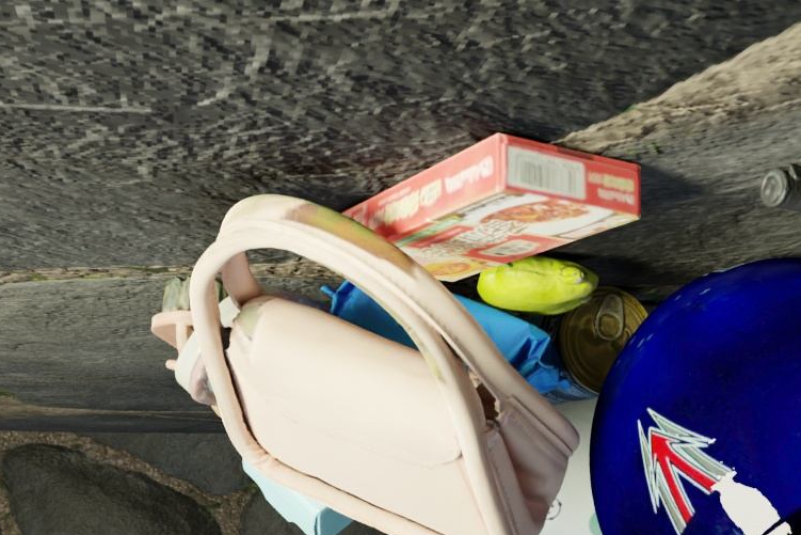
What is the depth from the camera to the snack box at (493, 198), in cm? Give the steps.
Opposite edges: (389, 241), (632, 162)
True span across the line of sight ≈ 11.8 cm
Span in the image = sqrt((632 - 389)^2 + (241 - 162)^2) = 256 px
Focal length ≈ 980 px
Distance = focal length * true span / span in the image = 980 * 11.8 / 256 = 45.2 cm
